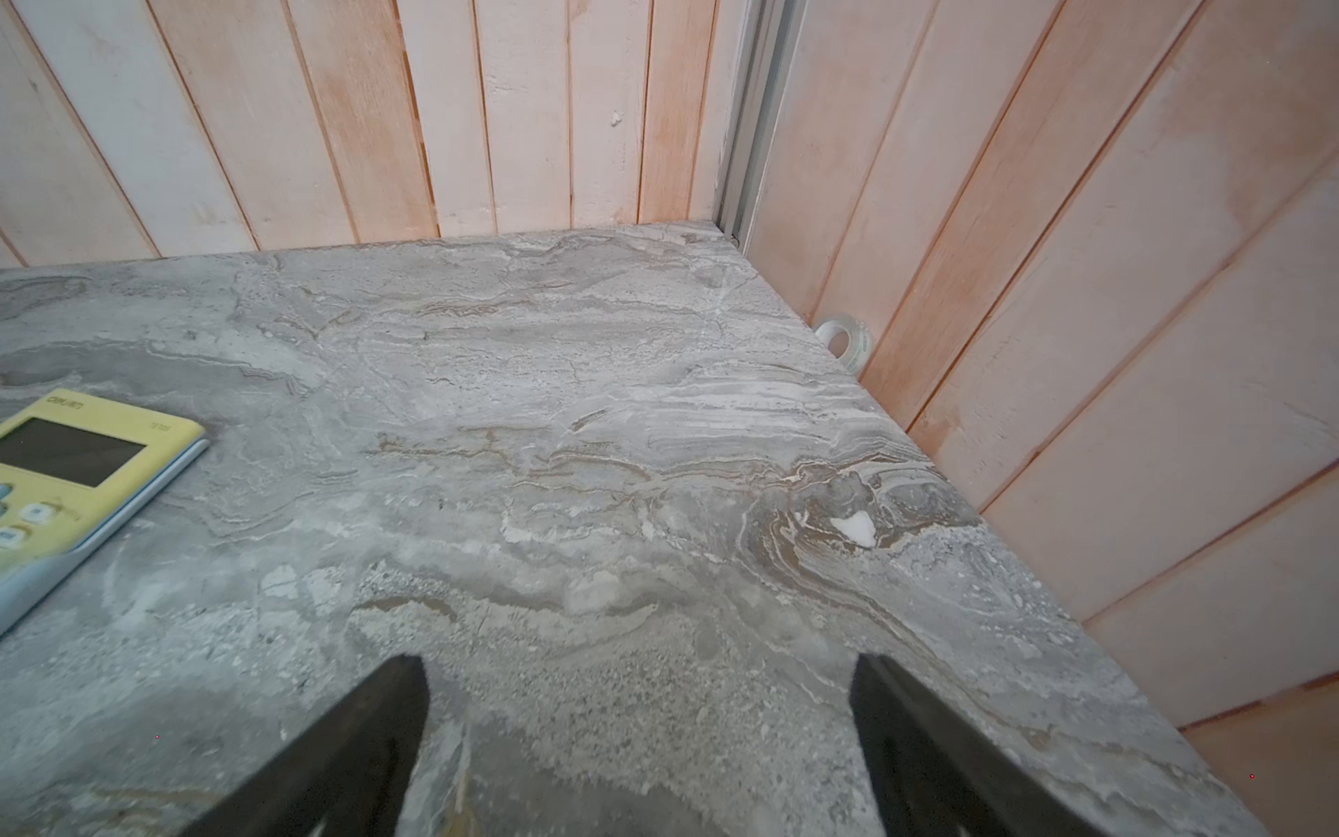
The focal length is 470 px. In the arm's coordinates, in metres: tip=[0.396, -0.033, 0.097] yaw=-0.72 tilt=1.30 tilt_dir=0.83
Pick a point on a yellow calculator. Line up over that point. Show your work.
Yellow calculator: pixel (91, 455)
Where the gripper would land: (627, 789)
Gap right in the picture ≈ -0.236 m
Gap up in the picture ≈ 0.099 m
Picture right, in the arm's axes = (cos(yaw), sin(yaw)) = (cos(-0.72), sin(-0.72)) = (0.752, -0.659)
Picture up, in the arm's axes = (-sin(yaw), cos(yaw)) = (0.659, 0.752)
Move = gap right * picture right + gap up * picture up = -0.236 * (0.752, -0.659) + 0.099 * (0.659, 0.752) = (-0.112, 0.230) m
Target = tip + move = (0.396, -0.033) + (-0.112, 0.230) = (0.284, 0.197) m
Length of the move = sqrt((-0.112)^2 + 0.230^2) = 0.256 m
Already lined up (within 0.02 m)? 0.256 >= 0.02, so no
